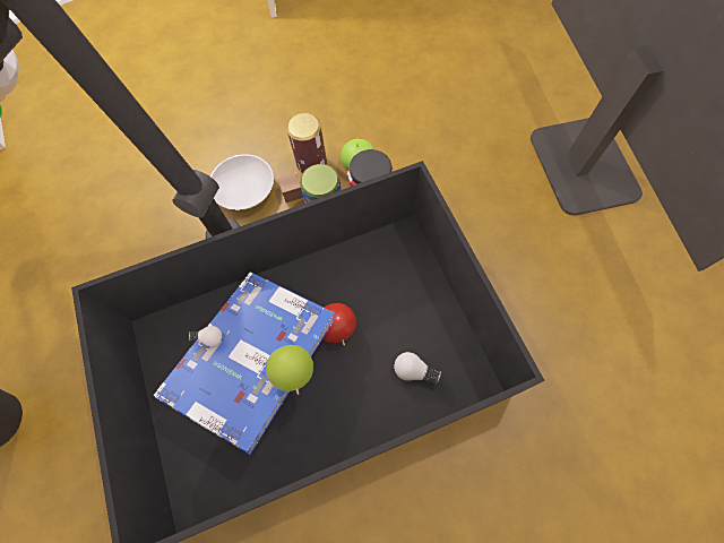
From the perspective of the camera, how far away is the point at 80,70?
514 mm

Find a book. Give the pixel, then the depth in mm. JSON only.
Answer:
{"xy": [238, 361], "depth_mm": 705}

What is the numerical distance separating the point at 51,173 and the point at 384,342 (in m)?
0.819

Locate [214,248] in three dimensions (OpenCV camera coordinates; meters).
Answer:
(-0.243, -0.038, 0.750)

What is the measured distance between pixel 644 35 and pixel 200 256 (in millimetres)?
793

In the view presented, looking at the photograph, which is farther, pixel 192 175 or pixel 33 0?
pixel 192 175

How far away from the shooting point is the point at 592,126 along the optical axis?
0.853 metres

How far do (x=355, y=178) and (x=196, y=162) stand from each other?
0.397 meters

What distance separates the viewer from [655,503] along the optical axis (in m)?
0.717

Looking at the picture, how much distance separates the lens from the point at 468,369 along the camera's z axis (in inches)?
31.65

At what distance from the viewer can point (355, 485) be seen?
0.741 metres

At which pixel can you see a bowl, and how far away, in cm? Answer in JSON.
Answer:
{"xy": [242, 182], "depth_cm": 97.0}

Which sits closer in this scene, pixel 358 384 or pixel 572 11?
pixel 358 384

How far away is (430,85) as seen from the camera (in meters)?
1.060

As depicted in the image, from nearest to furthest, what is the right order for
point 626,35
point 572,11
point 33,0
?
1. point 33,0
2. point 626,35
3. point 572,11

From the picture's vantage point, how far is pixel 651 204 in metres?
0.921

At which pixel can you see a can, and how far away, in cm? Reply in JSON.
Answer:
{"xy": [307, 140], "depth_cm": 86.8}

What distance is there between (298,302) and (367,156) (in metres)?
0.303

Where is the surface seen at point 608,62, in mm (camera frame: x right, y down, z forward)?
(439, -373, 813)

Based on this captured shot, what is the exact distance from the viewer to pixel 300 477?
746mm

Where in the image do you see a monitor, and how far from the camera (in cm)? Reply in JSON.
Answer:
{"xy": [649, 112], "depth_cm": 73.9}
